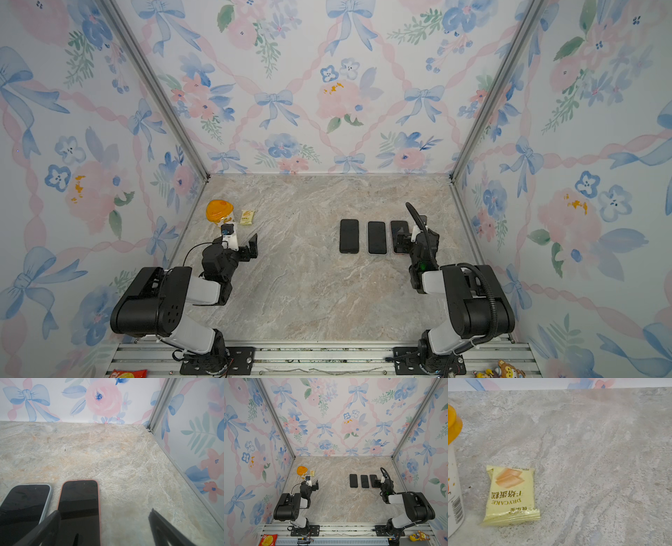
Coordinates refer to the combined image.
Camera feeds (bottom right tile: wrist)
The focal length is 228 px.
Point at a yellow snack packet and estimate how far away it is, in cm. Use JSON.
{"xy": [511, 495], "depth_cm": 21.9}
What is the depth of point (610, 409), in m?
0.371
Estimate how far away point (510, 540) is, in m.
0.206
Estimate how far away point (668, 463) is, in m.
0.276
